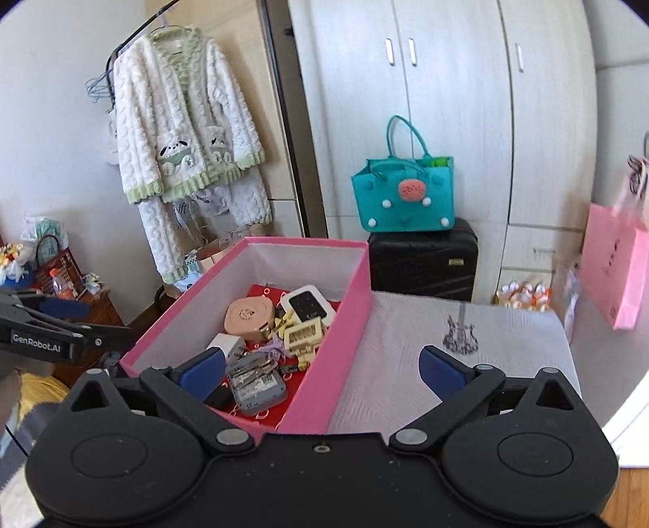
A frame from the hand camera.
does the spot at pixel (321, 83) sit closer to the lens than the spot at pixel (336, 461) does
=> no
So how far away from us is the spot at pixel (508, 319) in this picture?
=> about 15.1 inches
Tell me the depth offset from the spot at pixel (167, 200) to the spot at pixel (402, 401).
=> about -24.1 inches
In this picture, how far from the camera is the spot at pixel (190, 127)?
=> about 34.6 inches
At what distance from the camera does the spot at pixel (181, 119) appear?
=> about 32.9 inches
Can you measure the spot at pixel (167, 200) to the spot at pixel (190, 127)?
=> about 10.6 inches
